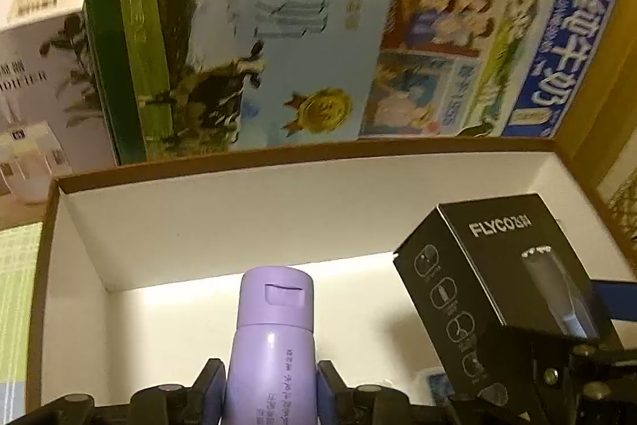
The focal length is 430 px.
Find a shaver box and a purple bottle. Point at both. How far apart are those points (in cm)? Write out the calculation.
Shaver box: pixel (501, 292), depth ≈ 14.6 cm
Purple bottle: pixel (273, 361), depth ≈ 13.5 cm
Offset across the image ≈ 8.9 cm
Depth offset = 14.6 - 13.5 = 1.1 cm
Total distance = sqrt(offset across the image^2 + depth offset^2) = sqrt(8.9^2 + 1.1^2) = 9.0 cm
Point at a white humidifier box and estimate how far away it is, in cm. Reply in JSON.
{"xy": [8, 102], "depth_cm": 23.5}
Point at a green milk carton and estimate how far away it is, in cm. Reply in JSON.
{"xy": [249, 28], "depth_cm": 24.6}
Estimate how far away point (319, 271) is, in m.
0.318
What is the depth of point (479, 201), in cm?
16.9
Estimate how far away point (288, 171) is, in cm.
23.7
